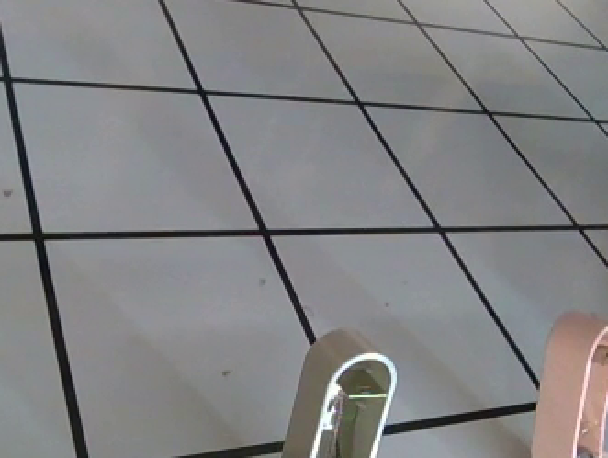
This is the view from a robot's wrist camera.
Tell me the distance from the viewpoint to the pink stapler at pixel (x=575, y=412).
about 25.2 centimeters
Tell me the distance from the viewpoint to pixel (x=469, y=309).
about 34.2 centimeters
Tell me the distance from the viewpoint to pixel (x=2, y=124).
about 30.9 centimeters
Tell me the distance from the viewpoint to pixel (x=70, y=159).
about 31.0 centimeters
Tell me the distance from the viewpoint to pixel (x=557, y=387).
about 25.8 centimeters
